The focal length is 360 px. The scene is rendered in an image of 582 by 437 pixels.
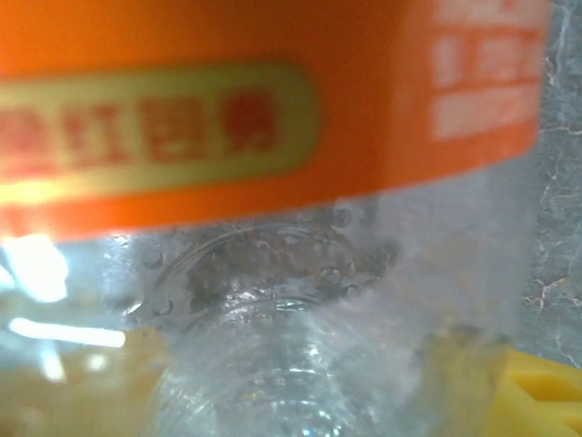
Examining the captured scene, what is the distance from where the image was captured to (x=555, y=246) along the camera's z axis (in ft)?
0.30

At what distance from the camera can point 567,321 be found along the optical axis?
0.10m

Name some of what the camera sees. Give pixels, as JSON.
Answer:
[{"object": "clear bottle", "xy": [300, 365]}, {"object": "orange label", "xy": [228, 109]}]

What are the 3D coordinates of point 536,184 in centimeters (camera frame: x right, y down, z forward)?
(5.8, -0.7, 8.5)

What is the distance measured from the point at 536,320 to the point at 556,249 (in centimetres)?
2.1

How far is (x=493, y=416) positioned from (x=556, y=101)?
6.8 centimetres

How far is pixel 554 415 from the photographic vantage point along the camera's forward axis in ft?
0.19

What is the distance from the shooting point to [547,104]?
0.261ft

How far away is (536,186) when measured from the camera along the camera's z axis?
0.279 ft

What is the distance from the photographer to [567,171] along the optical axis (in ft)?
0.28

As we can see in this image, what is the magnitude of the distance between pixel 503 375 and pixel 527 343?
0.04m

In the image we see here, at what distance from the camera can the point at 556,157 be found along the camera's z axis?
0.08 meters

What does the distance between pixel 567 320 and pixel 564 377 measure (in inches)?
1.50

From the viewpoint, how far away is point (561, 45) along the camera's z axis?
7.6 cm

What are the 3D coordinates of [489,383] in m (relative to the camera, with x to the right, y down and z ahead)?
(0.037, 0.032, 0.066)
